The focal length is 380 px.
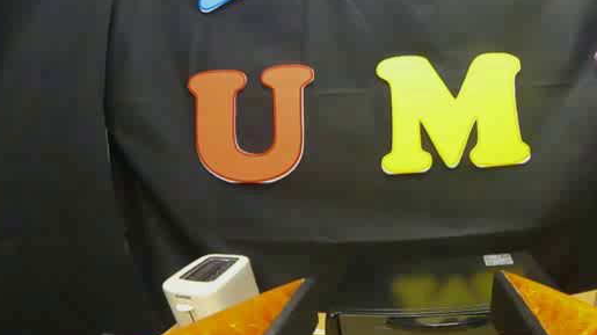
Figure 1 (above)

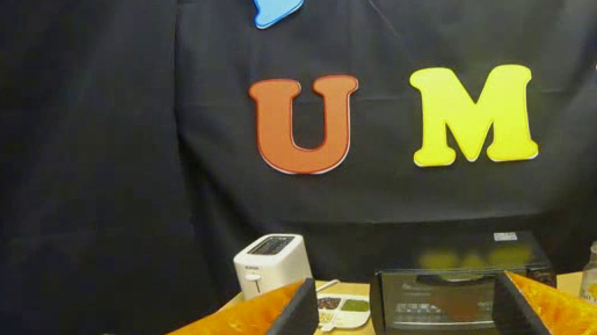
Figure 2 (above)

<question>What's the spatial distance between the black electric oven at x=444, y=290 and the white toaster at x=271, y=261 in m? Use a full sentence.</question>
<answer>The straight-line distance between the black electric oven at x=444, y=290 and the white toaster at x=271, y=261 is 0.358 m.</answer>
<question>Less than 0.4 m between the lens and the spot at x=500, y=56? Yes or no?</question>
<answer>no</answer>
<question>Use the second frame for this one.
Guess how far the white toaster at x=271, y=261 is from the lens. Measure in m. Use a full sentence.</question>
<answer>The white toaster at x=271, y=261 is at a depth of 0.762 m.</answer>
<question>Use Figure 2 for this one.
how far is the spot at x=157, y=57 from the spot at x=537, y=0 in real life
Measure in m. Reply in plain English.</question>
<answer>Straight-line distance, the spot at x=537, y=0 to the spot at x=157, y=57: 1.078 m.</answer>
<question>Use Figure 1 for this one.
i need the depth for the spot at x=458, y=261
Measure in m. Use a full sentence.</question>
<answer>The range from the camera to the spot at x=458, y=261 is 0.529 m.</answer>
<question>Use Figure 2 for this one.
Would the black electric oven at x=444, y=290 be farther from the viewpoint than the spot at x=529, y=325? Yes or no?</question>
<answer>yes</answer>
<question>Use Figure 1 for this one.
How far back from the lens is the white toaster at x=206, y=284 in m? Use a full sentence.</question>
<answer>The distance between the lens and the white toaster at x=206, y=284 is 0.604 m.</answer>
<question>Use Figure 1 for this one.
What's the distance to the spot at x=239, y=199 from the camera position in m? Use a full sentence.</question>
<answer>The camera sees the spot at x=239, y=199 at a depth of 0.832 m.</answer>
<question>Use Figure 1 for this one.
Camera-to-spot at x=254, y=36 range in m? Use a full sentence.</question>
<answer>Measured from the camera, the spot at x=254, y=36 is 0.812 m away.</answer>
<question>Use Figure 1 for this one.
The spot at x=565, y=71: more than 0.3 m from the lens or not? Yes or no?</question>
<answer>yes</answer>
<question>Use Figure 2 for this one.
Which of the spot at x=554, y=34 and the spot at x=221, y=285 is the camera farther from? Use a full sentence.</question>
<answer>Comparing the spot at x=554, y=34 with the spot at x=221, y=285, the object at greater depth is the spot at x=221, y=285.</answer>
